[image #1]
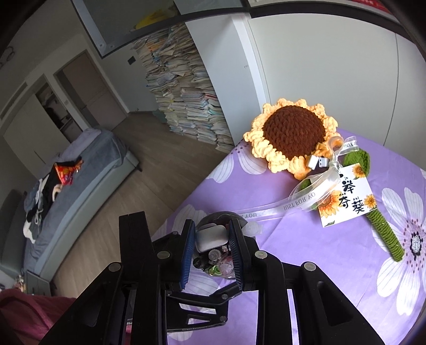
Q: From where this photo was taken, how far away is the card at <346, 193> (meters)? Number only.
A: 0.195
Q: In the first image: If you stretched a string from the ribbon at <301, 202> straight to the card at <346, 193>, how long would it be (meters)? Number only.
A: 0.084
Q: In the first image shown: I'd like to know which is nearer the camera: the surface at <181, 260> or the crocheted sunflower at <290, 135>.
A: surface at <181, 260>
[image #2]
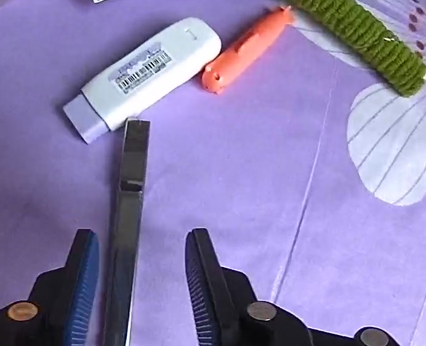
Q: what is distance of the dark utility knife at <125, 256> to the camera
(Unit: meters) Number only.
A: 0.148
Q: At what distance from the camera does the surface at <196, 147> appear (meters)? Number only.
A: 0.170
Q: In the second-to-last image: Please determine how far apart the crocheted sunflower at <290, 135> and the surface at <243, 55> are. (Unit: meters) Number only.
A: 0.420
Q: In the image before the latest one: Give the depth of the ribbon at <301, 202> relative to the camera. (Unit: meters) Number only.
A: 0.220
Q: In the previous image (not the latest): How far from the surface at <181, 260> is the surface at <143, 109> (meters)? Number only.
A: 3.109
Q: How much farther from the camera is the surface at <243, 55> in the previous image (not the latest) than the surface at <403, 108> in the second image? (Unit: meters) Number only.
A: 0.267
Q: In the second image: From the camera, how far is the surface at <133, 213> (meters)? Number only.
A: 0.153
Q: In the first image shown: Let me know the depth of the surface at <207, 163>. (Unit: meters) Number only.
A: 1.184
